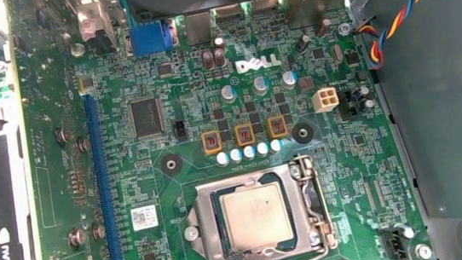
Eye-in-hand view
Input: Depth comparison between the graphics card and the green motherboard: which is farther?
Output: The green motherboard
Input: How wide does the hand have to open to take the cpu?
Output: Approx. 32 mm
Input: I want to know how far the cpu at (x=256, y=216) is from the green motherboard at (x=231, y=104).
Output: Approx. 63 mm
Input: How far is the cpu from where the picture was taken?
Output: Approx. 172 mm
